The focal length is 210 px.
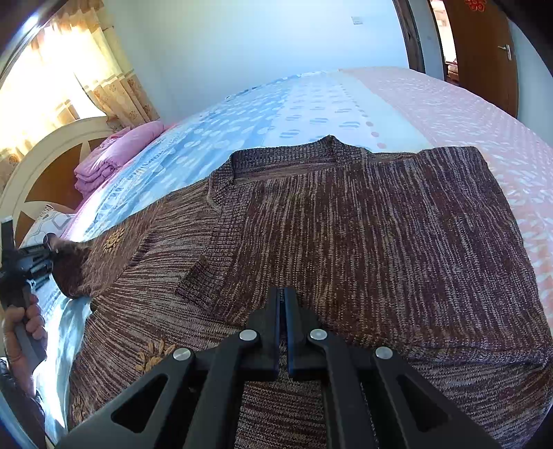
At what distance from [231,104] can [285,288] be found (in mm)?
905

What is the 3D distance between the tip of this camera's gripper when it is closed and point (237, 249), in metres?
0.050

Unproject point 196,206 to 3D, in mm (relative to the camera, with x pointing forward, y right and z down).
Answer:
(225, -92, -36)

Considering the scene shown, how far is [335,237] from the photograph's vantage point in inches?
5.19

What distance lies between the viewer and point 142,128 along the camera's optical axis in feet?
3.256

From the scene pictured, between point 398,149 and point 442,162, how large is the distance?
6.6 centimetres

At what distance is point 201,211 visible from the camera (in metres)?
0.213

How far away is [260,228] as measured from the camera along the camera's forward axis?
16.2cm

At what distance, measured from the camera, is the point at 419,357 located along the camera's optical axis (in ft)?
0.235

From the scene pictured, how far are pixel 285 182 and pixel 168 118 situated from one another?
2229mm

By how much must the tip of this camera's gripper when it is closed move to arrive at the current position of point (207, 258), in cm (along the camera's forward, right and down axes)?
(3.1, -5.7, -2.0)

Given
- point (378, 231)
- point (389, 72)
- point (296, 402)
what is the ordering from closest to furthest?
point (296, 402) < point (378, 231) < point (389, 72)

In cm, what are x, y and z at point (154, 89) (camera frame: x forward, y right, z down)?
(147.1, -125.1, -149.0)

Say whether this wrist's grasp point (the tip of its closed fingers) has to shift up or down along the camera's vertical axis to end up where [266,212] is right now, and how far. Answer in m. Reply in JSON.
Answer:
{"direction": "up", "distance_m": 0.058}

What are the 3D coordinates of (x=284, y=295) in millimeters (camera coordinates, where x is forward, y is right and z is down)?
(107, 3, 29)

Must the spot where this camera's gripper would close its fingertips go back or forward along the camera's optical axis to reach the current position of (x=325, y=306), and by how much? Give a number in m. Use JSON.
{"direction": "back", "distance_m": 0.023}

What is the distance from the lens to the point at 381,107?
286 millimetres

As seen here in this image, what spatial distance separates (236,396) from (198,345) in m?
0.078

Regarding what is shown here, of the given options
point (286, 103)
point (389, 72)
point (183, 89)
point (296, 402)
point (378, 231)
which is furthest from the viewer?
point (183, 89)

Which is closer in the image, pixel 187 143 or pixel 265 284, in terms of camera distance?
pixel 265 284

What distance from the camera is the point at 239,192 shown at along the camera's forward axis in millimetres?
209

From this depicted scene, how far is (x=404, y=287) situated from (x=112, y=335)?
23.3 cm

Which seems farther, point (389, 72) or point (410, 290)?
point (389, 72)

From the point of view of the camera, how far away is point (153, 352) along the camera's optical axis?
114 mm

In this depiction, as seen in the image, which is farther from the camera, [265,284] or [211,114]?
[211,114]

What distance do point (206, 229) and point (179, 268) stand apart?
0.146 feet

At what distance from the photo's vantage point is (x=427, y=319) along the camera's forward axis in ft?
0.265
